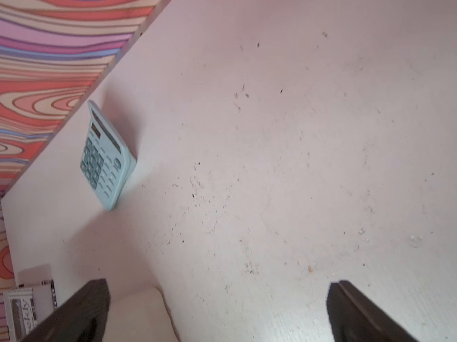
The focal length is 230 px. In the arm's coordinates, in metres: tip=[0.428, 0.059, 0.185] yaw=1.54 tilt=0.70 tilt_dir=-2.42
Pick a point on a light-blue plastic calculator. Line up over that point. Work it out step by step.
Light-blue plastic calculator: pixel (107, 164)
Where the gripper would land: (305, 219)
Gap right in the picture: about -0.312 m
Gap up in the picture: about 0.057 m
Picture right, in the arm's axes = (cos(yaw), sin(yaw)) = (cos(1.54), sin(1.54)) = (0.031, 1.000)
Picture up, in the arm's axes = (-sin(yaw), cos(yaw)) = (-1.000, 0.031)
Move = gap right * picture right + gap up * picture up = -0.312 * (0.031, 1.000) + 0.057 * (-1.000, 0.031) = (-0.067, -0.310) m
Target = tip + move = (0.428, 0.059) + (-0.067, -0.310) = (0.361, -0.251) m
Distance to move = sqrt((-0.067)^2 + (-0.310)^2) = 0.317 m
Lined up to begin with (within 0.02 m)? 0.317 >= 0.02, so no
